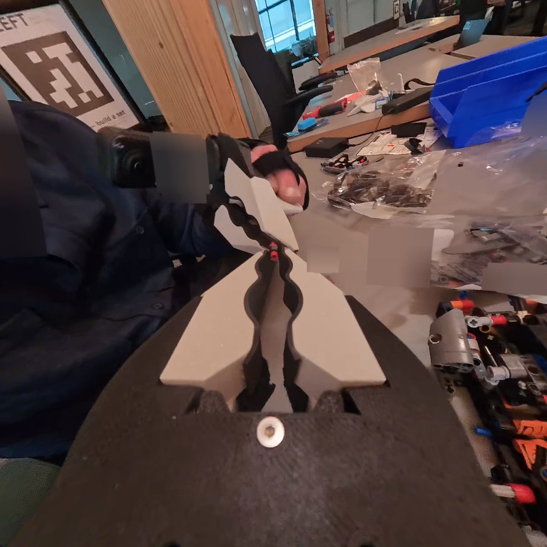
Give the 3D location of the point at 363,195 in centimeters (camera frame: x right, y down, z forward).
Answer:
(14.4, -12.4, 36.8)

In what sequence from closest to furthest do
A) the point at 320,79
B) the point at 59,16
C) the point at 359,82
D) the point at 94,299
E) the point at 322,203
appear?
1. the point at 94,299
2. the point at 322,203
3. the point at 59,16
4. the point at 359,82
5. the point at 320,79

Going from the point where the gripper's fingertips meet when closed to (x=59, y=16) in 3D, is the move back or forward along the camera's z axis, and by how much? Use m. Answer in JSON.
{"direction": "forward", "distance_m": 0.404}

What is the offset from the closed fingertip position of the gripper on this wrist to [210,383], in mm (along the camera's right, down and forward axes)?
(-18, 45, -89)

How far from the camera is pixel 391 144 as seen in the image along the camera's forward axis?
55.3cm

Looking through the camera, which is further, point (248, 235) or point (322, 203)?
point (322, 203)

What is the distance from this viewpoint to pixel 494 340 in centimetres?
17.4

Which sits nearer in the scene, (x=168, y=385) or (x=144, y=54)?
(x=168, y=385)

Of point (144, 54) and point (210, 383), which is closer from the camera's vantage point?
point (210, 383)

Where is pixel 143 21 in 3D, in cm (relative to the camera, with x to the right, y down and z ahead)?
(-29.3, -56.9, 51.8)

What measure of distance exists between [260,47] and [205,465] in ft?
6.048

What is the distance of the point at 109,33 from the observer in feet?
7.808

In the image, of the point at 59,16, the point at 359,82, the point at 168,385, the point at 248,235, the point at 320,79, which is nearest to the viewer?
the point at 168,385

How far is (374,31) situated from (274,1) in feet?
7.225

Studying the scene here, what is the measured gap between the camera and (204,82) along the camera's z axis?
1.891 feet

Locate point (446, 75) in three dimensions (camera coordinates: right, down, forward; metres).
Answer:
(0.388, -0.446, 0.516)

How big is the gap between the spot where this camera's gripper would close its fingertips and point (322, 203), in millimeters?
346

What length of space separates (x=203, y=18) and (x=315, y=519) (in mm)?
872

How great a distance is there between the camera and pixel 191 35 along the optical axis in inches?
20.65

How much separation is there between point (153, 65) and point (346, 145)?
0.527 metres

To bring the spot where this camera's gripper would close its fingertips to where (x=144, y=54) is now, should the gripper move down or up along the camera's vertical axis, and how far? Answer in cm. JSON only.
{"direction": "up", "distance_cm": 52.1}

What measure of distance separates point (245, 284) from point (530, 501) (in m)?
0.191

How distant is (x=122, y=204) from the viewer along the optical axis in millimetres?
347

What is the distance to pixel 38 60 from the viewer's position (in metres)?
0.547

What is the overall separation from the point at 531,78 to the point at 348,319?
55.6cm

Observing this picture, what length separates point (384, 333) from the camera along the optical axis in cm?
7.8

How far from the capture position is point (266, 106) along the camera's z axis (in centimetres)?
118.6
